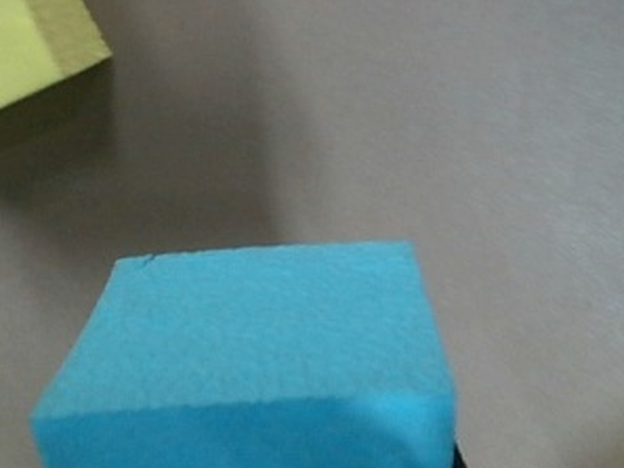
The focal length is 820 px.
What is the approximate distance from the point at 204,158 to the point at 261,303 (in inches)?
3.83

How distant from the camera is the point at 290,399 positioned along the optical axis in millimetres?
114

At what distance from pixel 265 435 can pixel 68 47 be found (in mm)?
106

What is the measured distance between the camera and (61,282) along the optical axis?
0.25 metres

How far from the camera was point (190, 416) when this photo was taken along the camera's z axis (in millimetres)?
115

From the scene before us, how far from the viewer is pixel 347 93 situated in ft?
0.74

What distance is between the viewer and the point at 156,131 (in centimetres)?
23.1

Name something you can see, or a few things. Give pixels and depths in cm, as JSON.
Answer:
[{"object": "blue block", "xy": [246, 443], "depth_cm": 11.6}]

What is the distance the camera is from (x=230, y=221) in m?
0.24

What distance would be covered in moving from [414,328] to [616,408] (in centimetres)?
15.1

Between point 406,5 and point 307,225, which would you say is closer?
point 406,5

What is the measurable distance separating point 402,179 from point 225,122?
5.3 cm

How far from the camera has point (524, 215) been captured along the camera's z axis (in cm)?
23.7

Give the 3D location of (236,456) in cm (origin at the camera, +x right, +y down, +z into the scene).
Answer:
(-1.0, 3.0, 11.6)

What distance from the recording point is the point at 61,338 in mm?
252

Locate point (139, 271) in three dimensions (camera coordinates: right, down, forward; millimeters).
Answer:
(-34, 7, 163)

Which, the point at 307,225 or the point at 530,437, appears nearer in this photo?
the point at 307,225

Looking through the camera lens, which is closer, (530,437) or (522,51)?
(522,51)
